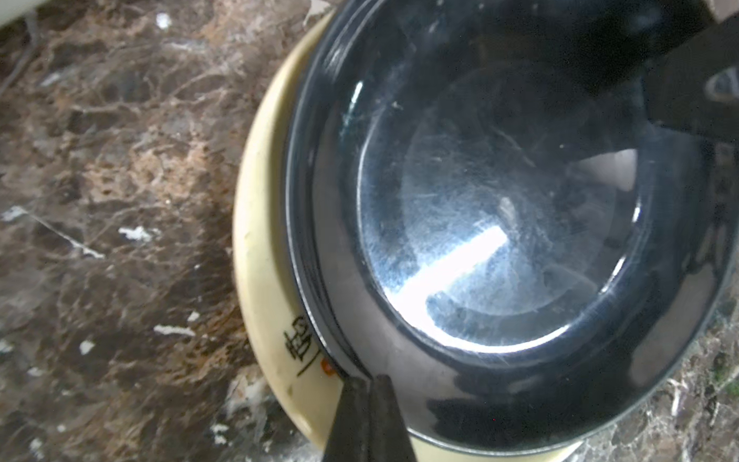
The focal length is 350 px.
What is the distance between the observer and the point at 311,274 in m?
0.10

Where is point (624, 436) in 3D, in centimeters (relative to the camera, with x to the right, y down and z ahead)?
(10.8, 8.1, 15.9)

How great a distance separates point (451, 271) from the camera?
117mm

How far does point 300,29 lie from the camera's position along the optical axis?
10.8cm

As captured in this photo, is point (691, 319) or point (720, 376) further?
point (720, 376)

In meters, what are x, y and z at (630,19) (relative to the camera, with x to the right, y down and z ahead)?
(0.082, -0.062, 0.106)

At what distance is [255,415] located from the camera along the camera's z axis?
4.31 inches

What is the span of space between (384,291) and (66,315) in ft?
0.28

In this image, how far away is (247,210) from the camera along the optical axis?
0.09 metres

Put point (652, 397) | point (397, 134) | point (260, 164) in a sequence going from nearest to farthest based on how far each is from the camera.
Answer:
1. point (260, 164)
2. point (397, 134)
3. point (652, 397)

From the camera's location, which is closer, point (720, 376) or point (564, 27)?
point (564, 27)

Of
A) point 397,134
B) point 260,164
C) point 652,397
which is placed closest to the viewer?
point 260,164

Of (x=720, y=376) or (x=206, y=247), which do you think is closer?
(x=206, y=247)

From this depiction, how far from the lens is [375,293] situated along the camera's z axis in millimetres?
110

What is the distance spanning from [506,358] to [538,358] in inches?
0.42

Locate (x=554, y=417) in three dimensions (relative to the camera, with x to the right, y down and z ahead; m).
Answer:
(0.056, 0.052, 0.113)

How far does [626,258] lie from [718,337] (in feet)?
0.34

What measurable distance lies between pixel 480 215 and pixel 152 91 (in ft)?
0.35

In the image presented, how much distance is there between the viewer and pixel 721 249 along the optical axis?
0.11 m

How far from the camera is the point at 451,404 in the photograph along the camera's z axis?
0.11 meters

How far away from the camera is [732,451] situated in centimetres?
18.4

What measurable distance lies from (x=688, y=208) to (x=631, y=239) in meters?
0.02

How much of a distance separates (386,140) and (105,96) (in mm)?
79
